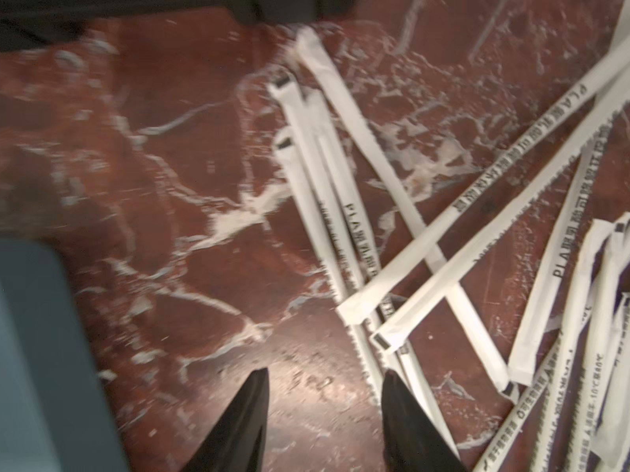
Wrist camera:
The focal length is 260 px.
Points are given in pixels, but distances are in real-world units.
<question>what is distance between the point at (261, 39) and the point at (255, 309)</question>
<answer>15.4cm</answer>
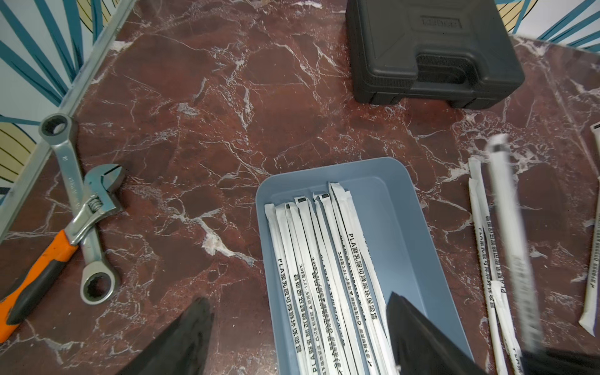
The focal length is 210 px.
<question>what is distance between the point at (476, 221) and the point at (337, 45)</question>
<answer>33.1cm</answer>
